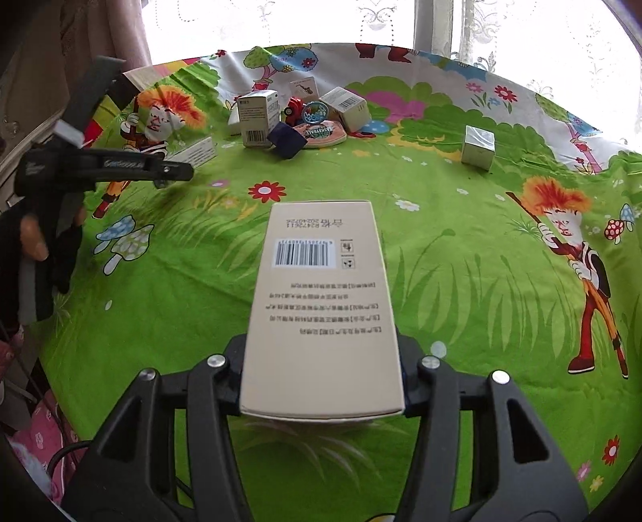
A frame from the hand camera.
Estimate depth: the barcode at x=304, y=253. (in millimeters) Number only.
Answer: 92
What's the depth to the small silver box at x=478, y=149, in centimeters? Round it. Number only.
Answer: 23
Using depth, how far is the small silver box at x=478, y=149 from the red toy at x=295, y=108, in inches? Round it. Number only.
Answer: 9
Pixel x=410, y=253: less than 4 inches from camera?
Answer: no
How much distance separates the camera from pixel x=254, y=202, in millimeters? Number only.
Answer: 209
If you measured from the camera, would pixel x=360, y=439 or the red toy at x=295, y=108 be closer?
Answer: pixel x=360, y=439
